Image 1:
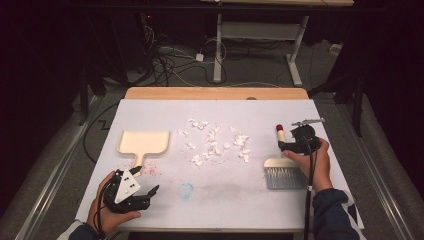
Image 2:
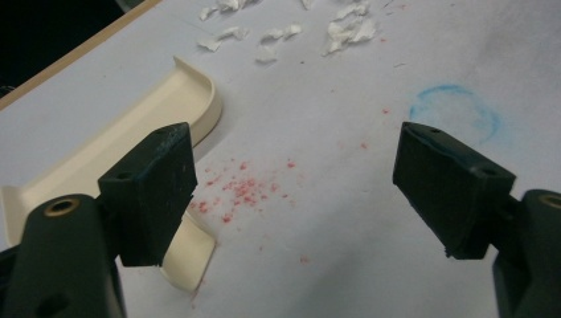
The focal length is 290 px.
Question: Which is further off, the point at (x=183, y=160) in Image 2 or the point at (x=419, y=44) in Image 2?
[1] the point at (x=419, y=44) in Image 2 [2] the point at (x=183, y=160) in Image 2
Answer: 1

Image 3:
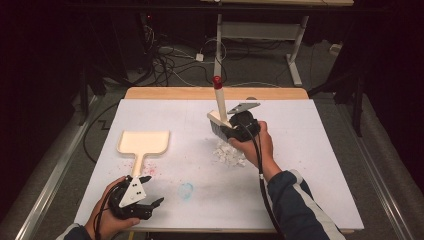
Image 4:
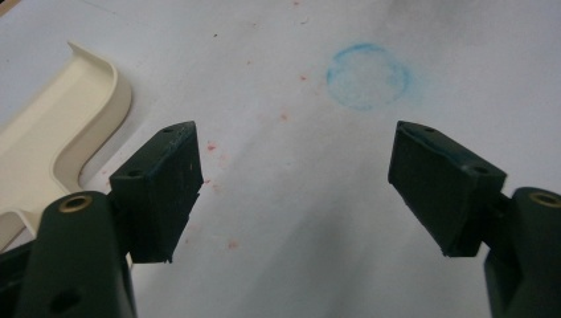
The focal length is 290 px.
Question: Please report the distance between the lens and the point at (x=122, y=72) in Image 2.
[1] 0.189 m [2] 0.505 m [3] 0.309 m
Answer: 3

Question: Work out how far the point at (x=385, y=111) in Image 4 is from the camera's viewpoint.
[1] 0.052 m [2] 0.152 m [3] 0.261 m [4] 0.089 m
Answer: 2

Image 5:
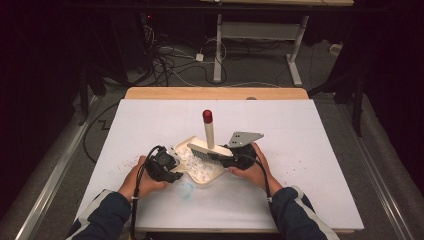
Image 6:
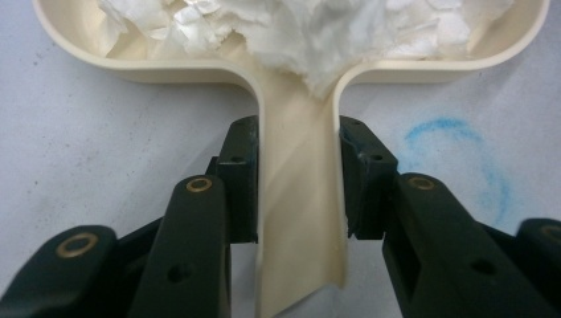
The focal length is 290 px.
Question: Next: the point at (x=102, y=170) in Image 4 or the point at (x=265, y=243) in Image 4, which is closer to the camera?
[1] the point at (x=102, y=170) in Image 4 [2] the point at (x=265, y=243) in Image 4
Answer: 2

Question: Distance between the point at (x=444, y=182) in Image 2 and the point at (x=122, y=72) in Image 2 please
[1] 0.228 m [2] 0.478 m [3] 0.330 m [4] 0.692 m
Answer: 3

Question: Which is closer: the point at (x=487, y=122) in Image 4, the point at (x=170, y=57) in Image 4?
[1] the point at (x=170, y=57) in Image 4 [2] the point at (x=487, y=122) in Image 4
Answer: 2

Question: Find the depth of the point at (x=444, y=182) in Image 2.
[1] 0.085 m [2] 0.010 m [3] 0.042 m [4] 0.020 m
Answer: 1

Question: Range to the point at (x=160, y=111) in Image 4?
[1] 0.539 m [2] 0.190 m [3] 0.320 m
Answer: 2

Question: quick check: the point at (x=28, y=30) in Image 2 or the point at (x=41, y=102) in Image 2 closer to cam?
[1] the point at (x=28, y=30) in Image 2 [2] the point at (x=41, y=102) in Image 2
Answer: 2

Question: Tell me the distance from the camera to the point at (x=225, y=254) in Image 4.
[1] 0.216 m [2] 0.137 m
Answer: 2

